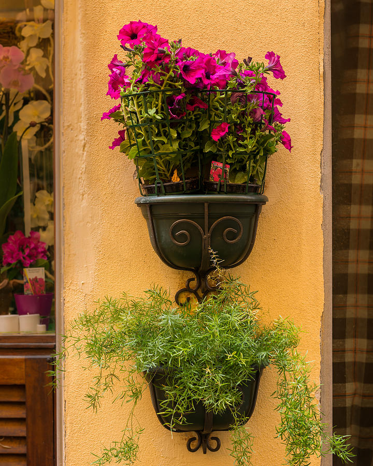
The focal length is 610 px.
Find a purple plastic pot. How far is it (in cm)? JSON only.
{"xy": [35, 305], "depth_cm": 209.1}
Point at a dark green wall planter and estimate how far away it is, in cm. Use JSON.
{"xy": [202, 232], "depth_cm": 166.0}
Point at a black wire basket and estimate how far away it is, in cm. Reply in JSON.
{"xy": [163, 142], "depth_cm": 163.7}
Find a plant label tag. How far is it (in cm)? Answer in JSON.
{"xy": [34, 280], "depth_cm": 212.1}
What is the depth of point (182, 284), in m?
1.863
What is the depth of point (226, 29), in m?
1.873
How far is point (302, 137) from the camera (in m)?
1.877
